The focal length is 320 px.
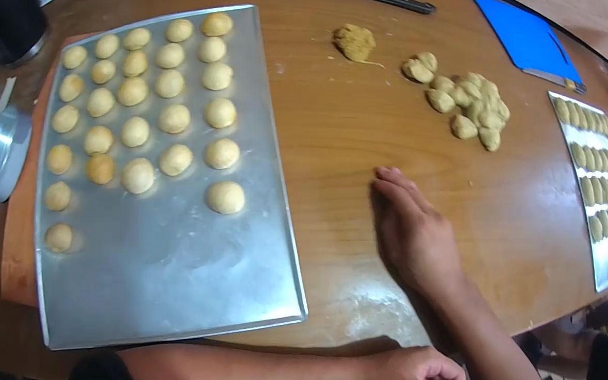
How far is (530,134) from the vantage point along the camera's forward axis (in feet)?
1.61

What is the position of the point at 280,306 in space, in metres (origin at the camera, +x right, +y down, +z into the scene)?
(-0.025, 0.120, 0.313)

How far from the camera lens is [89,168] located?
30.8 cm

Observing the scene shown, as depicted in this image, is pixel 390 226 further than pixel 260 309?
Yes

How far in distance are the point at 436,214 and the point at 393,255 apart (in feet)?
0.23

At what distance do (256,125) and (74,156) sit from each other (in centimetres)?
24.4

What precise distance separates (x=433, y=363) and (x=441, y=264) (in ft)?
0.36

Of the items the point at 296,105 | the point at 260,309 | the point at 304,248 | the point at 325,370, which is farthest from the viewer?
the point at 296,105

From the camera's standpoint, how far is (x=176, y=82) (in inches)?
14.16

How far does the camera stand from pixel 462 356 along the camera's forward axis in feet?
1.07

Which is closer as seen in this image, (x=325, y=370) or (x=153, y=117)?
(x=325, y=370)

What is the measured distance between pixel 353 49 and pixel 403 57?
0.10 meters

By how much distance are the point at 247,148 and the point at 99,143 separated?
18.4 centimetres

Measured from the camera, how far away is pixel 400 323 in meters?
0.35

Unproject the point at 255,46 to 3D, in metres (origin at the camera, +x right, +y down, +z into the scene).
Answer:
(-0.068, -0.199, 0.405)

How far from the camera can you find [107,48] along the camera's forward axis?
1.196 feet

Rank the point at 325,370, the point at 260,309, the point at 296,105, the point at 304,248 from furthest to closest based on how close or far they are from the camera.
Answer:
the point at 296,105 > the point at 304,248 > the point at 260,309 > the point at 325,370

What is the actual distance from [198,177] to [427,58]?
0.40 metres

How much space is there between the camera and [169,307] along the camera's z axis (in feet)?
0.98

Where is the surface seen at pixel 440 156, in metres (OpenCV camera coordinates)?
(0.197, -0.052, 0.431)

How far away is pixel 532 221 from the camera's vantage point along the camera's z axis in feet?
1.42

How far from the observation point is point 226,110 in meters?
0.36

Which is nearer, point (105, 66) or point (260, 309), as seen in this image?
point (260, 309)
